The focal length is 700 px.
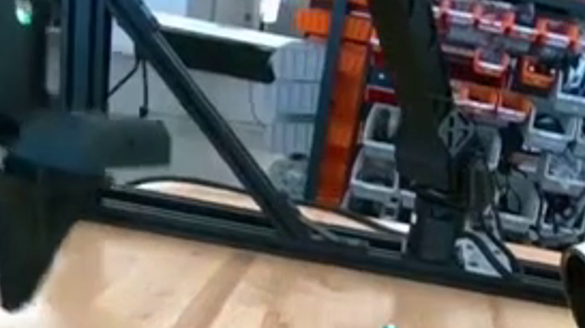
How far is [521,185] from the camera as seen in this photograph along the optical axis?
2.187 metres

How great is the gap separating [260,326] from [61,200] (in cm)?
24.8

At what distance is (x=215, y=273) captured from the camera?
0.637 metres

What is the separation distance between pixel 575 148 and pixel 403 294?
1.601 metres

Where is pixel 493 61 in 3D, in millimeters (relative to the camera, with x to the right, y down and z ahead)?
(618, -314, 2110)

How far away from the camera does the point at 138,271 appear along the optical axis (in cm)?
62.4

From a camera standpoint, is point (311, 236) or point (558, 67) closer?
point (311, 236)

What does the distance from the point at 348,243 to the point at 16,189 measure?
0.425 meters

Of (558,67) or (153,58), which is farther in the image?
(558,67)

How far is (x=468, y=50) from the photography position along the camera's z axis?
7.049 feet

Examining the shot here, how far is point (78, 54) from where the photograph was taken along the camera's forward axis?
27.08 inches

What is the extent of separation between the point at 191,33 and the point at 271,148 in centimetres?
146.1

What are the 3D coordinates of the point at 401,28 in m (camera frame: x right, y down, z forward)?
(0.089, -0.106, 0.563)

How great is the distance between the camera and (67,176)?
0.288 m

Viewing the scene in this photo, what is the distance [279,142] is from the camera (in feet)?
8.952

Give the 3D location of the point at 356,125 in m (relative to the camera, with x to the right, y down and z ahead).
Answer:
(0.228, -0.129, 2.421)

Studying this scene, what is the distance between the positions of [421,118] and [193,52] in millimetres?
3496

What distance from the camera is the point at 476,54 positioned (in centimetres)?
212.8

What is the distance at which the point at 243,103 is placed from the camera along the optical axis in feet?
13.179

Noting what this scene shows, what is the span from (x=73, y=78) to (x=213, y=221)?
0.604 ft
